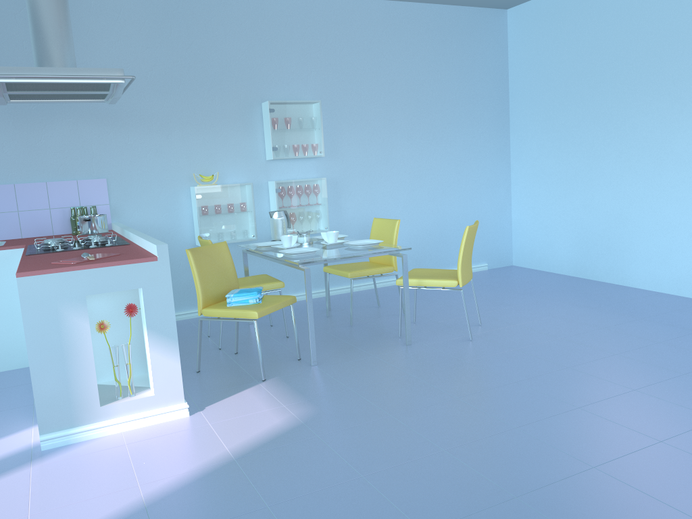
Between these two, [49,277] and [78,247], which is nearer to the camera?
[49,277]

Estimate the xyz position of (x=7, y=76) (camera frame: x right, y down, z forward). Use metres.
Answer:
(-1.56, -0.84, 2.75)

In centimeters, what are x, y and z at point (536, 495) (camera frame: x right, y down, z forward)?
(61, 76, 193)

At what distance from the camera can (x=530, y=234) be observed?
585cm

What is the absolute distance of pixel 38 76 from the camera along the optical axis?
2807 mm

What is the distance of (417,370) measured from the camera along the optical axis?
125 inches

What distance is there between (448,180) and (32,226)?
3527 millimetres

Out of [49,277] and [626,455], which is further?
[49,277]

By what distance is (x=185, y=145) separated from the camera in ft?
14.9

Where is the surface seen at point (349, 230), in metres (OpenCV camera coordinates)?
(0.03, -0.26, 5.26)

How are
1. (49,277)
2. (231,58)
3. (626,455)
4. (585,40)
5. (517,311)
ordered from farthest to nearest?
(585,40) > (231,58) > (517,311) > (49,277) > (626,455)

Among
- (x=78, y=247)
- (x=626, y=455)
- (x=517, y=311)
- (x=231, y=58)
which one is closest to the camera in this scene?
(x=626, y=455)

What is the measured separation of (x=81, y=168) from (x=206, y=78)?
1.14 meters

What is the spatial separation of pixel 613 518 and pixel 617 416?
0.77 m

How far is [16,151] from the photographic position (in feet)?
13.3

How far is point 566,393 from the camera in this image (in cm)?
274

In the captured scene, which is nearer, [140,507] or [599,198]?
[140,507]

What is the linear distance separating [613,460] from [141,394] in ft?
6.43

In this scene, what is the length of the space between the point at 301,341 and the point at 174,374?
48.9 inches

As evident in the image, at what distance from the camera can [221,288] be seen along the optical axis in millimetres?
3459

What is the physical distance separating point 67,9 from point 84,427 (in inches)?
85.4

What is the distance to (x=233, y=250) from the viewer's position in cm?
481

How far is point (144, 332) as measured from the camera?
271cm
